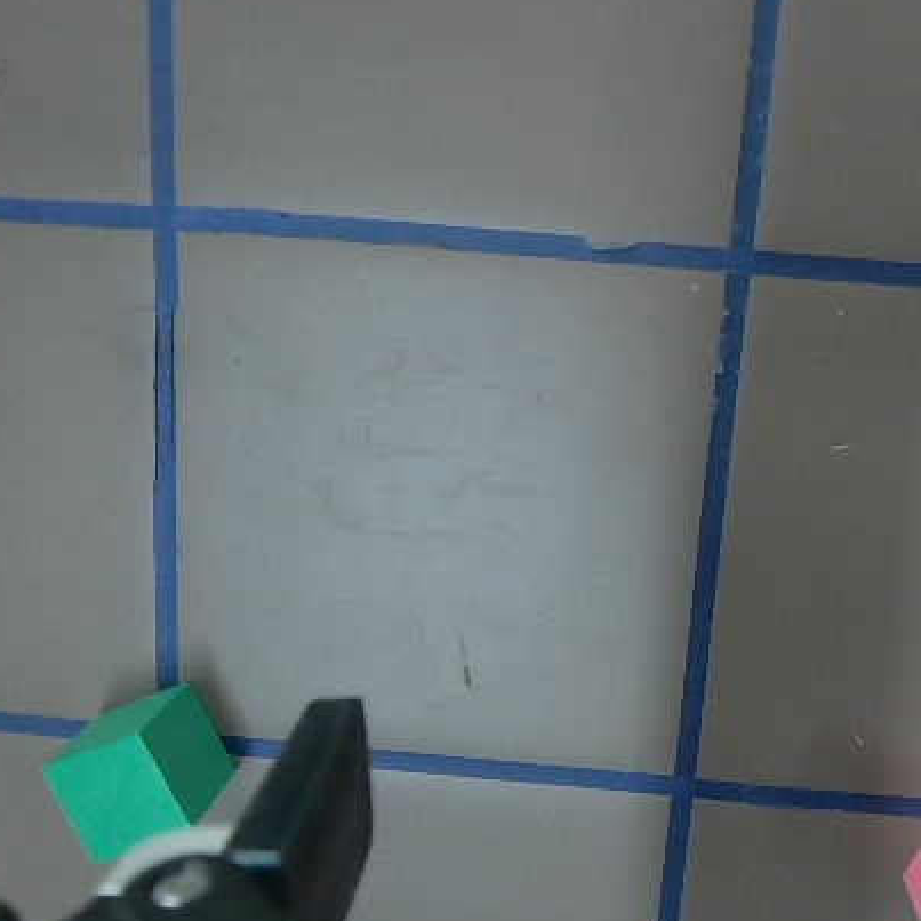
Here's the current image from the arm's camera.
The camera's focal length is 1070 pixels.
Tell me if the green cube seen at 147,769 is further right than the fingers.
no
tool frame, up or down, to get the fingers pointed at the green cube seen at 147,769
down
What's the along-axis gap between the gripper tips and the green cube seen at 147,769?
approximately 243 mm
